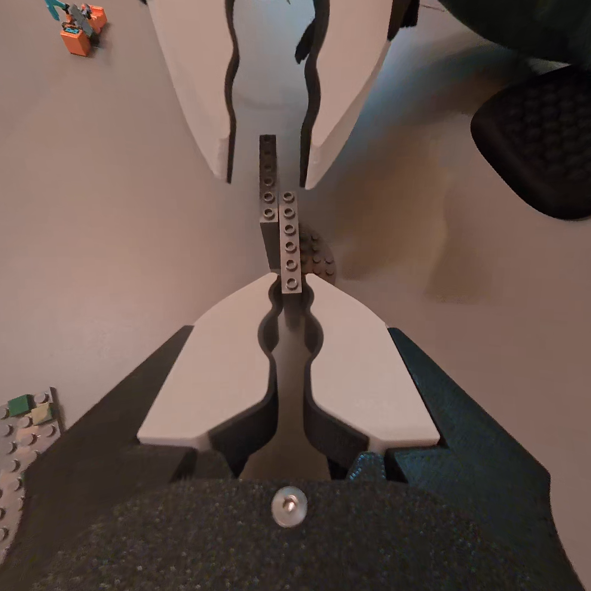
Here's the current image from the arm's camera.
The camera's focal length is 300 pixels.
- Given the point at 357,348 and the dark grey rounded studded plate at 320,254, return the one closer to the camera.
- the point at 357,348
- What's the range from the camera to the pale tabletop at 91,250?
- approx. 17.7 cm
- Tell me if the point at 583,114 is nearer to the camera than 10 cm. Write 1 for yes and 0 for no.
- 0
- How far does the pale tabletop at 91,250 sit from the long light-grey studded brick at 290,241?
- approx. 12.8 cm
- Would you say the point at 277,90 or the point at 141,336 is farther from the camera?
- the point at 277,90
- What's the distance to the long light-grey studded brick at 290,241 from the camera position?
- approx. 12.6 cm
